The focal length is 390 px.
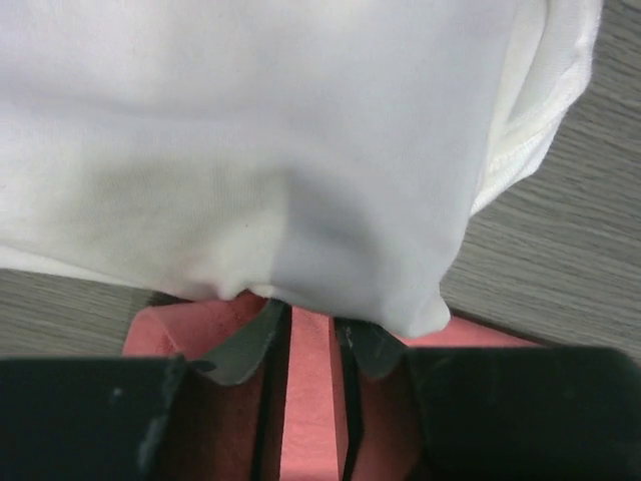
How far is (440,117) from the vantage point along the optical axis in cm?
9.8

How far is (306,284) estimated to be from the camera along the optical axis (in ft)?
0.373

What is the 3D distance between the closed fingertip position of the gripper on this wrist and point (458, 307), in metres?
0.062

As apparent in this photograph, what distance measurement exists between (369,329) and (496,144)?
6.6cm

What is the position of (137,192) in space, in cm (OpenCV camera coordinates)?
(-4.5, -1.2, 9.5)

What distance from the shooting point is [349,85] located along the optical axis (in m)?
0.096

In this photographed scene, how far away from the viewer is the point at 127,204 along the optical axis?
0.097m

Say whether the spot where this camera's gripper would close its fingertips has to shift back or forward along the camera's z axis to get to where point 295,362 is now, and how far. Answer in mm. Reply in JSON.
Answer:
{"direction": "forward", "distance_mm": 26}

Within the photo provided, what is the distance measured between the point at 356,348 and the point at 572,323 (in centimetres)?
12.6

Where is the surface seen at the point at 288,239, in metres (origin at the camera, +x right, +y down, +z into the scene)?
(-0.009, -0.001, 0.109)

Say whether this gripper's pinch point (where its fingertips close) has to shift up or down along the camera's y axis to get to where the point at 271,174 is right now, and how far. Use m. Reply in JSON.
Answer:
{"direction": "up", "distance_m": 0.035}

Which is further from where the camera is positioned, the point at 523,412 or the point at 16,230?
the point at 16,230

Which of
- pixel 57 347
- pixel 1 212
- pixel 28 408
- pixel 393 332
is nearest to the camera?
pixel 28 408

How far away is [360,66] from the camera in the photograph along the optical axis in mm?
96

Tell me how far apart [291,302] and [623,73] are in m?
0.124

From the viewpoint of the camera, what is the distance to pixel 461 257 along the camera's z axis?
15.1 cm

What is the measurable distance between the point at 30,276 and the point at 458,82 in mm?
172

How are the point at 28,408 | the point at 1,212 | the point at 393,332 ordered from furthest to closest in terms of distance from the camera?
the point at 393,332 → the point at 1,212 → the point at 28,408

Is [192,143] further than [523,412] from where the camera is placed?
Yes

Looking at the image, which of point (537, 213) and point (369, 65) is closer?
point (369, 65)

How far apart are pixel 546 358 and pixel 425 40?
0.278 feet

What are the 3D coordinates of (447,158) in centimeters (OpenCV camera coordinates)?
(3.2, -2.1, 9.9)

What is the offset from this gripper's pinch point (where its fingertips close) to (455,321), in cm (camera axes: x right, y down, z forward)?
(5.9, 1.4, 1.3)

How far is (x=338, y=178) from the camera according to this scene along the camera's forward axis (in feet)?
0.323

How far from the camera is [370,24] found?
0.094 metres

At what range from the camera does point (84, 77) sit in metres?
0.090

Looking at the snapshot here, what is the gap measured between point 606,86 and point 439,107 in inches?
2.60
